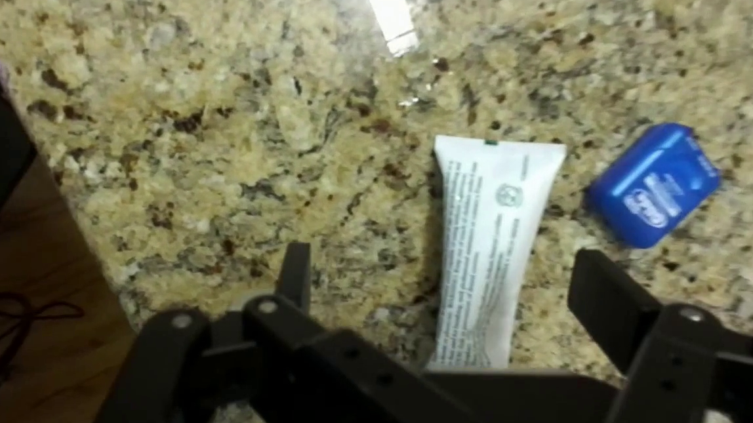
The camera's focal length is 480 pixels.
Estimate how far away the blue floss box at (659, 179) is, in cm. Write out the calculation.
Actual span ≈ 5.4 cm
Edges: (610, 226), (697, 145)
Apparent span = √((697 − 610)² + (226 − 145)²) = 119 px
Distance from the camera = focal length × actual span ÷ apparent span = 480 × 5.4 ÷ 119 = 21.8 cm
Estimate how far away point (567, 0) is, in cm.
21.6
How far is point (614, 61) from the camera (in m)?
0.224
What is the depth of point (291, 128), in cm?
20.6
